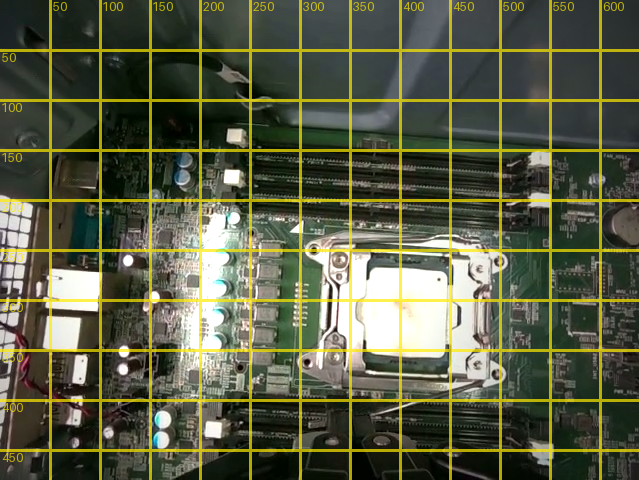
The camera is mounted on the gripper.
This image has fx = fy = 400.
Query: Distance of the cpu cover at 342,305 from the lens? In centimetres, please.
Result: approximately 19.1cm
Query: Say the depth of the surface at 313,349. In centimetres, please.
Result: approximately 19.4cm
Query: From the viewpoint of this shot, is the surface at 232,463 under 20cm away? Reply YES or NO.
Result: YES
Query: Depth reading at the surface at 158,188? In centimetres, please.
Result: approximately 20.0cm
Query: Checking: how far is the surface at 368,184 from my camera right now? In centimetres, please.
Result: approximately 20.2cm
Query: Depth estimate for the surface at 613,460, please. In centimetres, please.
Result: approximately 19.3cm
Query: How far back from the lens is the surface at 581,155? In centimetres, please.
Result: approximately 20.8cm
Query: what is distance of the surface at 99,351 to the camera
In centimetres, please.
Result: approximately 18.6cm
